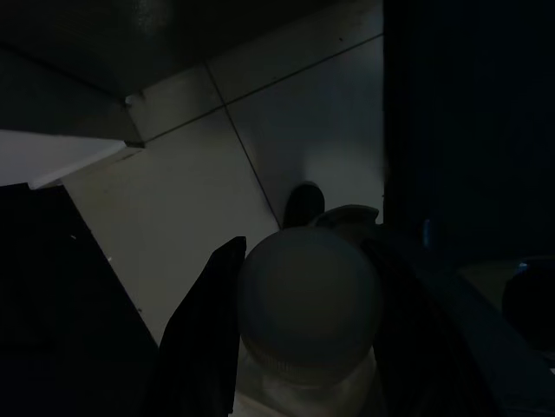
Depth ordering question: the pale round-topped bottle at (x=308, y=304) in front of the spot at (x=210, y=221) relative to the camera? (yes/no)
yes

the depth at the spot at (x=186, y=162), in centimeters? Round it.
63cm

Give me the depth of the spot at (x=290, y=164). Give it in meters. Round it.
0.64m

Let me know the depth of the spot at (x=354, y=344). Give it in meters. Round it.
0.08m

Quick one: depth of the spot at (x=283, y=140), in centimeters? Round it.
62cm

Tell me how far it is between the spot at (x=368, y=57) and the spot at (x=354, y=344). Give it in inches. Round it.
25in

